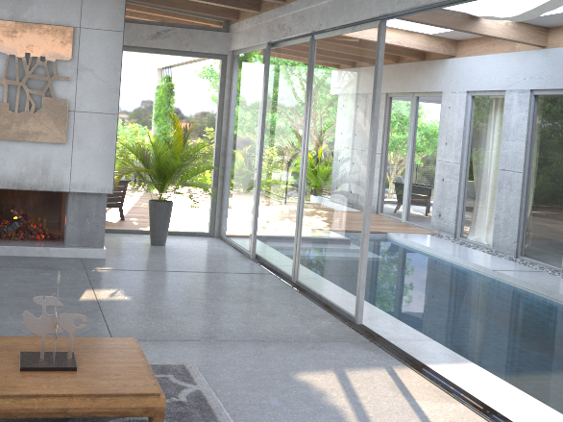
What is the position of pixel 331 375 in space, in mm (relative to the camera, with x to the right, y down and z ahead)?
(354, 1163, 6174)

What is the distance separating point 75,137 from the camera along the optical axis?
9.76m

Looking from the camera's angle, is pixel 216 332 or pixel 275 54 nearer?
pixel 216 332

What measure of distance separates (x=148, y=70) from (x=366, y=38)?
5.02 meters

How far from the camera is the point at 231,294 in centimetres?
862

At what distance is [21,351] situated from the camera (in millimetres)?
4870

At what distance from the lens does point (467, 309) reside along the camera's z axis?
9215 mm

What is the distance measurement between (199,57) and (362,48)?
476cm

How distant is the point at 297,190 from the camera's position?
31.3 feet

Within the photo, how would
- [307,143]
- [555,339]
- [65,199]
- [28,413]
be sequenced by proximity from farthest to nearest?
1. [65,199]
2. [307,143]
3. [555,339]
4. [28,413]

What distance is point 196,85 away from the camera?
12.3 meters

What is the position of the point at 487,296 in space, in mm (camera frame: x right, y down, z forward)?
(2361, 974, 10024)

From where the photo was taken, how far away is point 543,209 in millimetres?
12309

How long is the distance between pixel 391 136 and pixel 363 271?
9.79m

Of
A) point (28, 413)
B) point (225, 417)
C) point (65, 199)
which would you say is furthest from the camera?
point (65, 199)

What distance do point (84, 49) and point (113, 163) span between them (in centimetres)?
137

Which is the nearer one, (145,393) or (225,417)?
(145,393)

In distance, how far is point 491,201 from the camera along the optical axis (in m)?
13.6

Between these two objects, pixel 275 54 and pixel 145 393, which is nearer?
pixel 145 393

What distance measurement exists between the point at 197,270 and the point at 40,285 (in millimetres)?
2052

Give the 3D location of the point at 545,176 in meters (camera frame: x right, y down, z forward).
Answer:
(3.73, -0.50, 12.28)

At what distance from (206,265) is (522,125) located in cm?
549

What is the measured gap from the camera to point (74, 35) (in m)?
9.61
